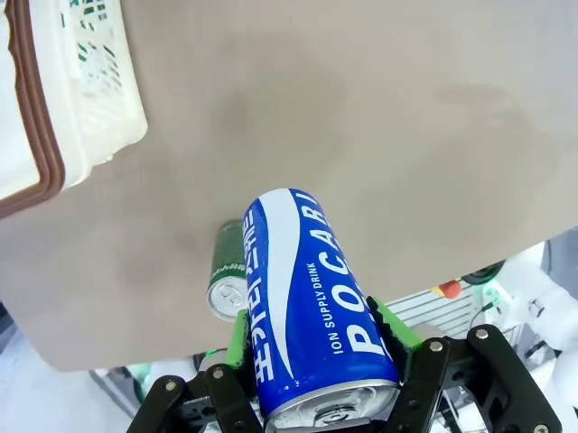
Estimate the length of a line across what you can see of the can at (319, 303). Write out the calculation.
Physical size ≈ 4.4 cm
Opposite edges: (250, 316), (363, 296)
Size in pixels = √((363 - 250)² + (316 - 296)²) = 115 px
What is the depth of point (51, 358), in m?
0.461
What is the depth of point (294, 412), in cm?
8.6
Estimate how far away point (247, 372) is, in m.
0.102
